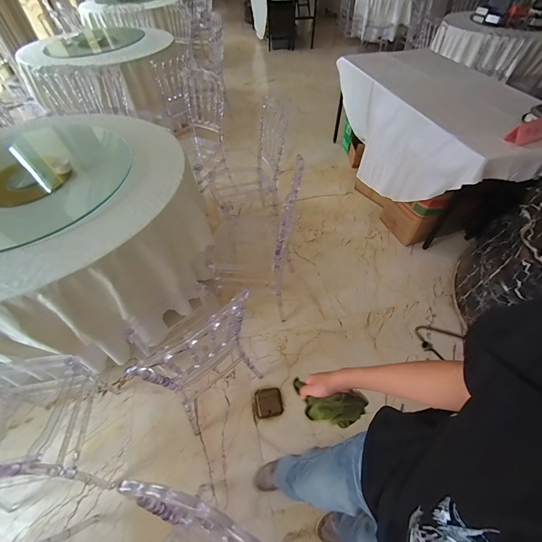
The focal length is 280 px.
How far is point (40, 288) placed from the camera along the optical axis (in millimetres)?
1003

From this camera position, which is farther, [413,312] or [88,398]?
[413,312]

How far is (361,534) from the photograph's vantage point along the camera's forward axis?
749 millimetres

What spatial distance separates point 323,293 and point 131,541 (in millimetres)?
1673

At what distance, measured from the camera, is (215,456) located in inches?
55.67

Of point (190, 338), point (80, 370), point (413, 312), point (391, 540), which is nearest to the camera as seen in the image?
point (391, 540)

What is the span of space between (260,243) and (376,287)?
93.1 cm

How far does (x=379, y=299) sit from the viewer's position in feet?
6.637

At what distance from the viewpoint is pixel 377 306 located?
1981mm

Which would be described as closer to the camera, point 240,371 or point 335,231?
point 240,371

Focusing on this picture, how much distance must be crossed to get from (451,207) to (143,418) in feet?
7.811

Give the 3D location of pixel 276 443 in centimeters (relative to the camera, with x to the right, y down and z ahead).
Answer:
(3.0, 89.2, 144.2)

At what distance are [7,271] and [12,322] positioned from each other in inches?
7.57

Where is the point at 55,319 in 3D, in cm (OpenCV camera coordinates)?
(-91.8, 20.5, 118.9)

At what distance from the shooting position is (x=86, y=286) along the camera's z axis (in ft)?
3.751

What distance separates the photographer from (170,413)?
166.6 cm

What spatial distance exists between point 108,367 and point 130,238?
0.886m

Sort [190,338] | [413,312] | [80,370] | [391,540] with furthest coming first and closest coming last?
[413,312] > [80,370] > [190,338] > [391,540]

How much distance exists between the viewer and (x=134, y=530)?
4.317 ft

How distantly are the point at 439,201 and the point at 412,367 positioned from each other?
1824 millimetres

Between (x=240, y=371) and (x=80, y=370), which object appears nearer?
(x=80, y=370)

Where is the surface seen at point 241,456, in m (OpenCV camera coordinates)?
(-0.149, 0.935, 1.408)

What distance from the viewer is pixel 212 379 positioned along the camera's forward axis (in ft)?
5.400
